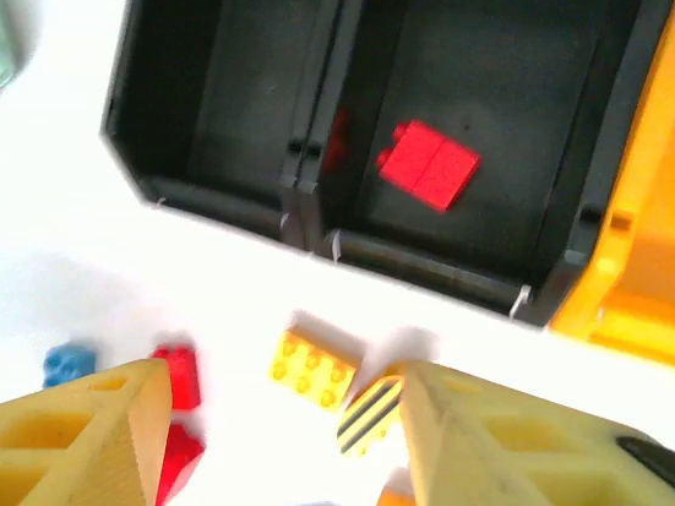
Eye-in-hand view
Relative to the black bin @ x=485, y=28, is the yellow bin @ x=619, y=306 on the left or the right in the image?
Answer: right
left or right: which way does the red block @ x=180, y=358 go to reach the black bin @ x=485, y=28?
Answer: right
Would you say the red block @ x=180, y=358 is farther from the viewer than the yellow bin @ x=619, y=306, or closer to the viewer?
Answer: farther
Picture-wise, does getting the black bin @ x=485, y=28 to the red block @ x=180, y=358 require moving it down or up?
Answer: down
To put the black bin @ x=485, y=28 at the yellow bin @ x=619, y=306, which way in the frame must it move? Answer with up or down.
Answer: down
